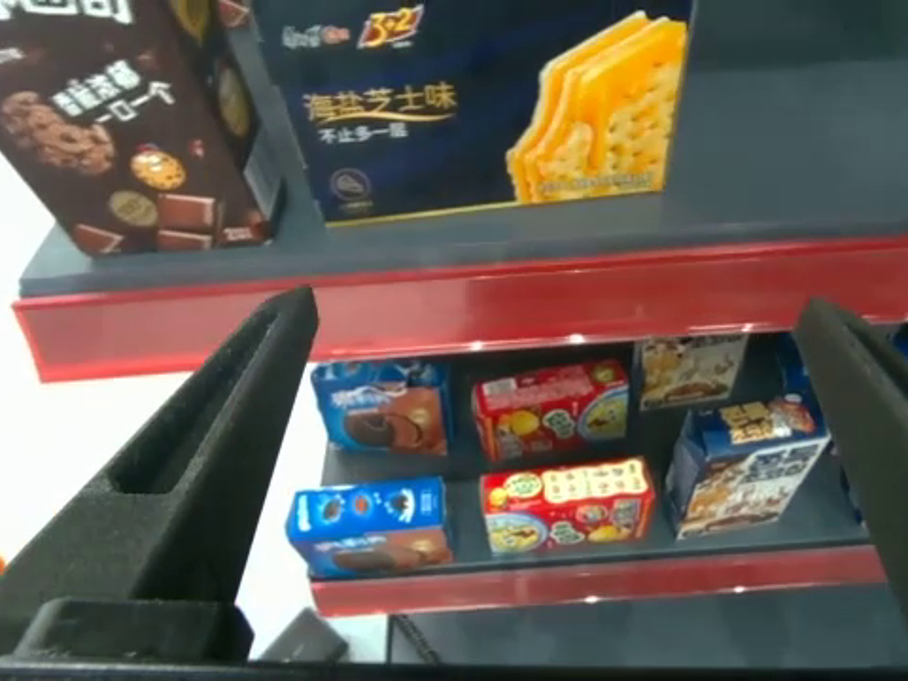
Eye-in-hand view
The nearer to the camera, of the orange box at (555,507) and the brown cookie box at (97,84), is the brown cookie box.
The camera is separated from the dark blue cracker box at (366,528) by 49.8 cm.
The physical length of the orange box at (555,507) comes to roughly 14.0 cm.
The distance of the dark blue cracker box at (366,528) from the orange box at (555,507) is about 15.4 cm.
